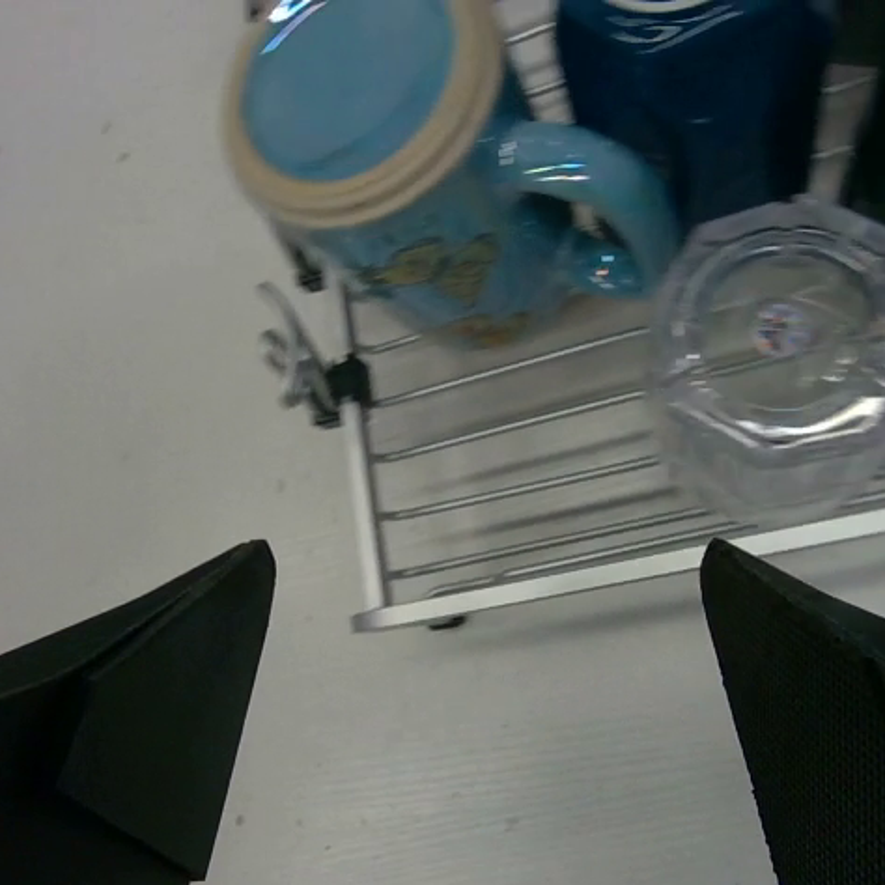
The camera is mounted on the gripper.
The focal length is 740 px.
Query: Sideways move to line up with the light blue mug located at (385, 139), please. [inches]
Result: Left 1.0 in
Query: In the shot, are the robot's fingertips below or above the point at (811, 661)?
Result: Above
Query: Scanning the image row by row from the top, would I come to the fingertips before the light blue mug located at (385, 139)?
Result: No
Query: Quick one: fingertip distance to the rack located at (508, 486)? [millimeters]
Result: 180 mm
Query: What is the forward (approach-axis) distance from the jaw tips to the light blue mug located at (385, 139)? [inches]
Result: 3.8 in
